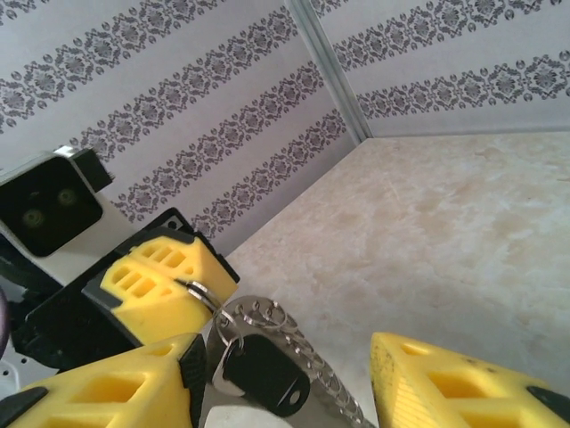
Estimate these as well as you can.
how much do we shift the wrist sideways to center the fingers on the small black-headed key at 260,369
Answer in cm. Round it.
1 centimeter left or so.
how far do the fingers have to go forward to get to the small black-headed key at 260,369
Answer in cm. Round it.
Something like 3 centimeters.
